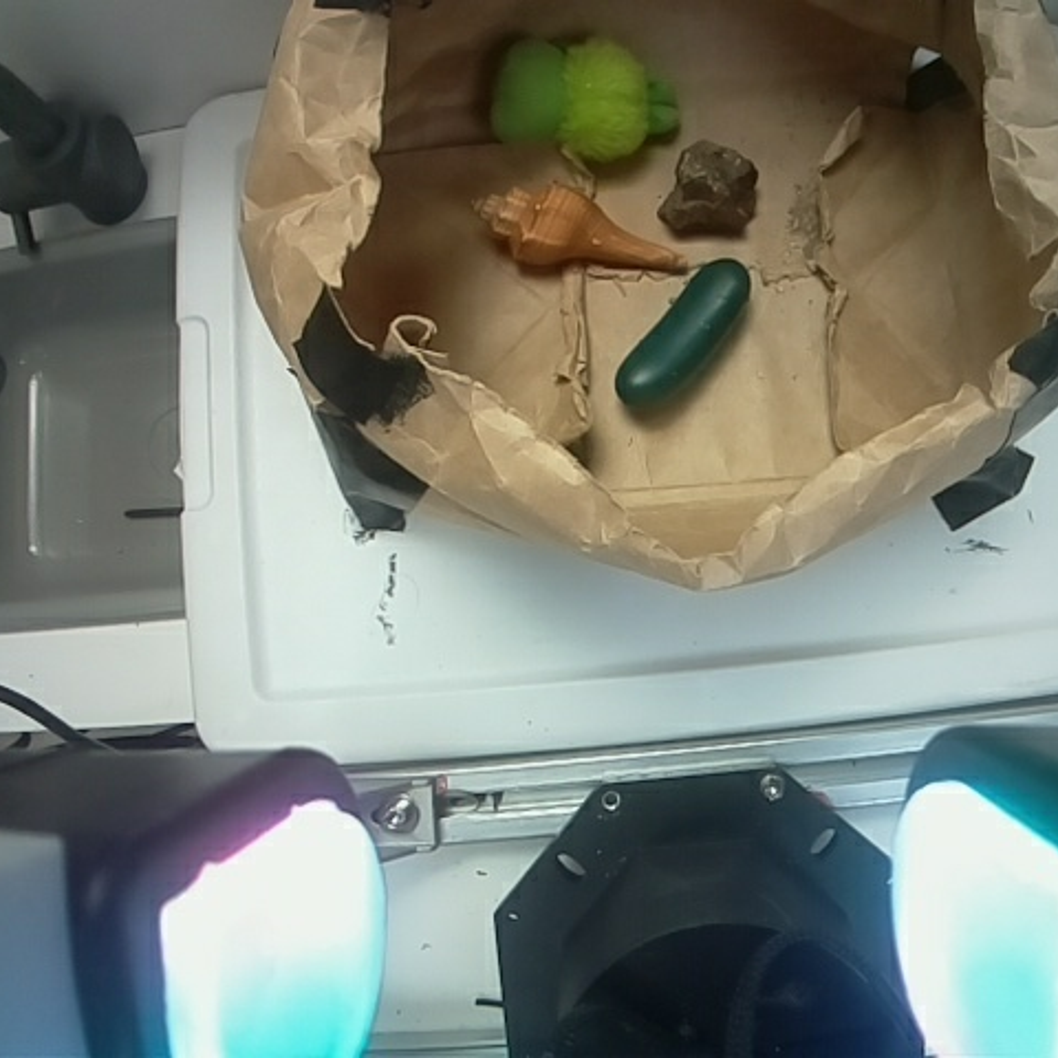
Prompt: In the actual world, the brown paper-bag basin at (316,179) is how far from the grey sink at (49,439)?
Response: 212 millimeters.

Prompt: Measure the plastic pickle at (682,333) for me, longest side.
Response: 73 millimeters.

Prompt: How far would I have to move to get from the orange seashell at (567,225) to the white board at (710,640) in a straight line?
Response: 170 millimeters.

